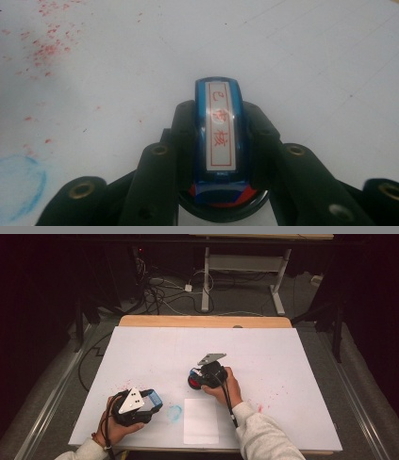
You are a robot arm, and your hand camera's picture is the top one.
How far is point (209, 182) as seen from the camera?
8.4 centimetres

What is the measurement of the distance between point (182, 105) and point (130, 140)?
65 mm

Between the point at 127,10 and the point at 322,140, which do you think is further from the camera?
the point at 127,10

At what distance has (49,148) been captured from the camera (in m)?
0.14

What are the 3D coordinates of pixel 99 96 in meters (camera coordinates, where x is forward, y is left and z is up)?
(0.167, 0.082, 0.013)

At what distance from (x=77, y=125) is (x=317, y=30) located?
238 mm

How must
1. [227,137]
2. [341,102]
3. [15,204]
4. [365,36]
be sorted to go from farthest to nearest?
[365,36], [341,102], [15,204], [227,137]

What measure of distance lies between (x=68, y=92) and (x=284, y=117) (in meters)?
0.18

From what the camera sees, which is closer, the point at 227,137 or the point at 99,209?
the point at 99,209

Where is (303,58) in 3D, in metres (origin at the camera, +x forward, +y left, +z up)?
(0.186, -0.096, 0.049)

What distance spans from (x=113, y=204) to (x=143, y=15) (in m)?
0.21

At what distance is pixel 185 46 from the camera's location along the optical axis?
7.73 inches

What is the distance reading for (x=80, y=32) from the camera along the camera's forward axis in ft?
0.69

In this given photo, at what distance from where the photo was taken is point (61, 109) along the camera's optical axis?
162mm

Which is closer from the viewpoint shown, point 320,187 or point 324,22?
point 320,187

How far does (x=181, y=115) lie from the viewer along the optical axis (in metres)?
0.09

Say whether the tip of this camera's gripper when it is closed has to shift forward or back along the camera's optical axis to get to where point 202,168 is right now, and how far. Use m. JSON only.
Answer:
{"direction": "back", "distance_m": 0.029}

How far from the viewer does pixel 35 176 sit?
13.5 cm

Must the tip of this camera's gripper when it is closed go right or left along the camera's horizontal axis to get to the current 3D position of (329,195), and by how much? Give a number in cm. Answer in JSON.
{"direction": "right", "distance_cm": 2.5}

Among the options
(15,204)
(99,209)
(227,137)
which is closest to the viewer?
(99,209)

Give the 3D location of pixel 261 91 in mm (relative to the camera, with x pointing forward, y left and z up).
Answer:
(168, -51, 17)

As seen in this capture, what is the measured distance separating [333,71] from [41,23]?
295mm

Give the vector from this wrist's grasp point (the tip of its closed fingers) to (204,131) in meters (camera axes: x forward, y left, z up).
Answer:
(-0.024, 0.006, -0.001)

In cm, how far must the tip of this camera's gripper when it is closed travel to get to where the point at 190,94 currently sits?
6.1

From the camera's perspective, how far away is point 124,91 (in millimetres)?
170

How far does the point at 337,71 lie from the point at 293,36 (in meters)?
0.05

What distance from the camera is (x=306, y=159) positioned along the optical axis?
67mm
